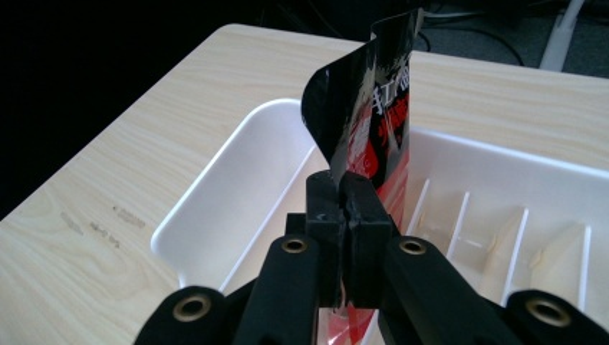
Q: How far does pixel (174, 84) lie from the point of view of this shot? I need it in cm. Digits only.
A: 41.5
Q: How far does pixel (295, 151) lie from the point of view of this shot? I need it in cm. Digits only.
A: 22.8
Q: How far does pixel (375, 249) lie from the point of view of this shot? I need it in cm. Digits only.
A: 7.6
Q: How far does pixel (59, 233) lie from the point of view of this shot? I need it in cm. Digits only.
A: 30.6
